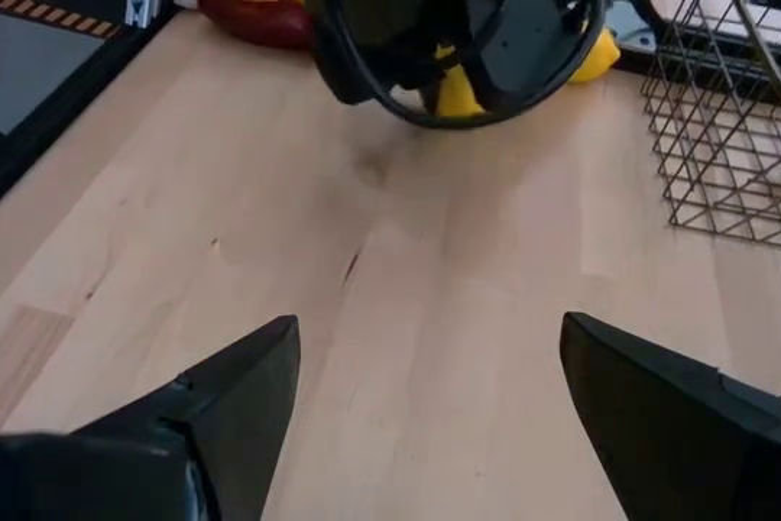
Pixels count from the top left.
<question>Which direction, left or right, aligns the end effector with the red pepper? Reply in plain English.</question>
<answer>That's left.</answer>
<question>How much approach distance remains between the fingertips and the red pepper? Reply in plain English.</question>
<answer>About 0.347 m, forward only.</answer>
